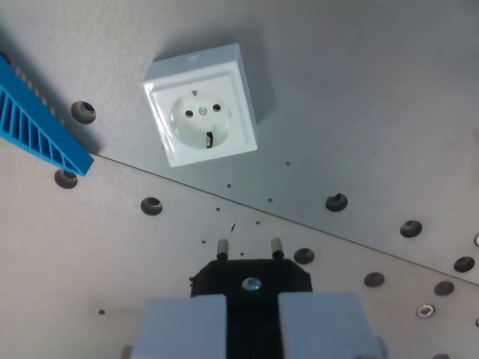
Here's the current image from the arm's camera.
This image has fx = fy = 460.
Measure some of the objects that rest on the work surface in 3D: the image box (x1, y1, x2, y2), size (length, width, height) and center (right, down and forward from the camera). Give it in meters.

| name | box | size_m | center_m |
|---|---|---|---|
| white power socket | [144, 43, 257, 167] | [0.061, 0.060, 0.051] | [-0.022, -0.052, 0.310] |

